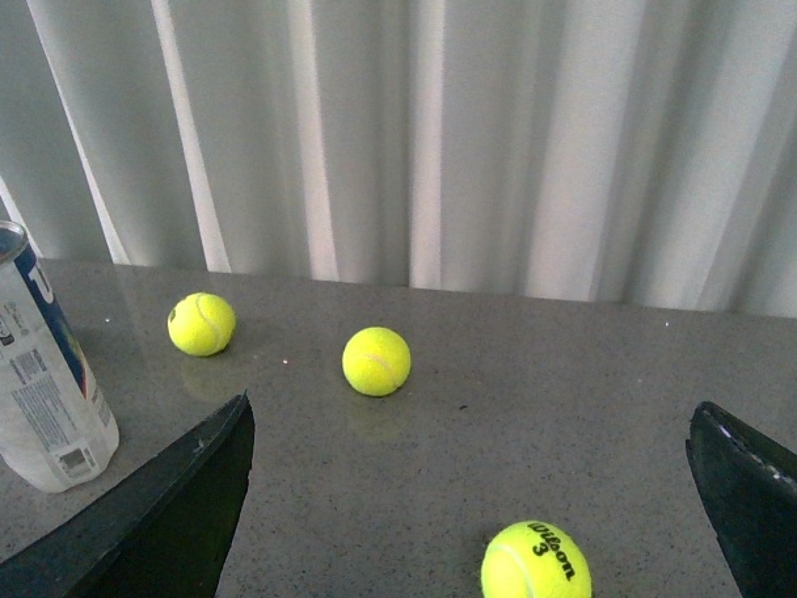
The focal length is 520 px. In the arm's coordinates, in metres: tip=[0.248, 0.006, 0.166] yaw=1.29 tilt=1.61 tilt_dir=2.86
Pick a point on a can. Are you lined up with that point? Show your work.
Can: at (46, 382)
Where the gripper would land, going straight down: below the image
Error right in the image ≈ -0.276 m
Error up in the image ≈ 0.217 m
Image right, in the arm's axes = (cos(yaw), sin(yaw)) = (cos(1.29), sin(1.29)) = (0.277, 0.961)
Image up, in the arm's axes = (-sin(yaw), cos(yaw)) = (-0.961, 0.277)
Move = error right · image right + error up · image up = -0.276 · (0.277, 0.961) + 0.217 · (-0.961, 0.277) = (-0.285, -0.205) m
Goal = tip + move = (0.248, 0.006) + (-0.285, -0.205) = (-0.037, -0.199) m
Length of the move = √((-0.285)² + (-0.205)²) = 0.351 m
Lined up (within 0.02 m)? 0.351 ≥ 0.02, so no
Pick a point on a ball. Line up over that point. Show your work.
Ball: at (535, 567)
Where the gripper would land, going straight down: below the image
Error right in the image ≈ 0.056 m
Error up in the image ≈ 0.117 m
Image right, in the arm's axes = (cos(yaw), sin(yaw)) = (cos(1.29), sin(1.29)) = (0.277, 0.961)
Image up, in the arm's axes = (-sin(yaw), cos(yaw)) = (-0.961, 0.277)
Move = error right · image right + error up · image up = 0.056 · (0.277, 0.961) + 0.117 · (-0.961, 0.277) = (-0.097, 0.086) m
Goal = tip + move = (0.248, 0.006) + (-0.097, 0.086) = (0.151, 0.092) m
Length of the move = √((-0.097)² + 0.086²) = 0.130 m
Lined up before moving (within 0.02 m)? 0.130 ≥ 0.02, so no
